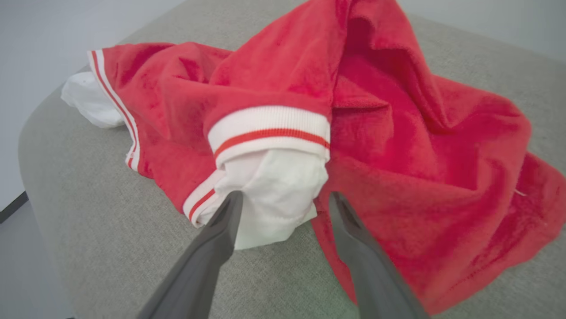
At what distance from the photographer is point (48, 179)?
239 mm

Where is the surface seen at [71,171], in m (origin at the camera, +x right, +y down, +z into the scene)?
(-0.232, 0.014, 0.234)

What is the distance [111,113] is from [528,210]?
357 millimetres

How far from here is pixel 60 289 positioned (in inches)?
6.93

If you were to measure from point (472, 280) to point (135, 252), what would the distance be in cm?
23.0

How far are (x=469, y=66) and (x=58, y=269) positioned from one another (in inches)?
16.34

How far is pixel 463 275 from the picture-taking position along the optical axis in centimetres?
12.1

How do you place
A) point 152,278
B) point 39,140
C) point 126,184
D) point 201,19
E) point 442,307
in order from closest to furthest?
point 442,307, point 152,278, point 126,184, point 39,140, point 201,19

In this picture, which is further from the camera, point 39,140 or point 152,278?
point 39,140

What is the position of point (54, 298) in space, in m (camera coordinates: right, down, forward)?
(-0.194, 0.119, 0.174)

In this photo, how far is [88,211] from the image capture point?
20.3 centimetres

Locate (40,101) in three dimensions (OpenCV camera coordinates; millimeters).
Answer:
(-385, -90, 329)

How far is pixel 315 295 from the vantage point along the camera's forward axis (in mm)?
133

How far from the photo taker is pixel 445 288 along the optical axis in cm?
12.0

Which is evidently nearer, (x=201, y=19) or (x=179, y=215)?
(x=179, y=215)

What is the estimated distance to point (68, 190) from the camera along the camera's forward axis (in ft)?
0.730

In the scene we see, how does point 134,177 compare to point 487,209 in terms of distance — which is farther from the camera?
point 134,177

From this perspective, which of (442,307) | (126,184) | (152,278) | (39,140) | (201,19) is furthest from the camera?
(201,19)

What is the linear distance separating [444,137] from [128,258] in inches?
9.89

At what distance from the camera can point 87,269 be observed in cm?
17.6

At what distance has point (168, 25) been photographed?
35.8 centimetres

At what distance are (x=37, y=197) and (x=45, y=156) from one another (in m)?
0.056

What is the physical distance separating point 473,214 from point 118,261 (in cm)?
24.9
